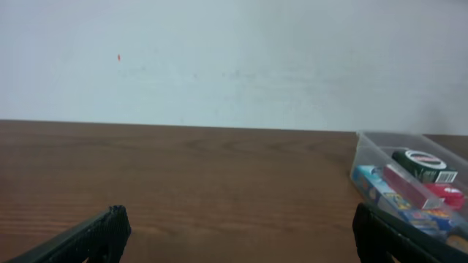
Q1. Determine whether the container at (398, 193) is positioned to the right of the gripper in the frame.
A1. Yes

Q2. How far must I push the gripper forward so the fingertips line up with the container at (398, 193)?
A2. 0.192 meters

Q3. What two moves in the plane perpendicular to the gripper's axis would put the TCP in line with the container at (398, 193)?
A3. Right 0.233 meters, then down 0.155 meters

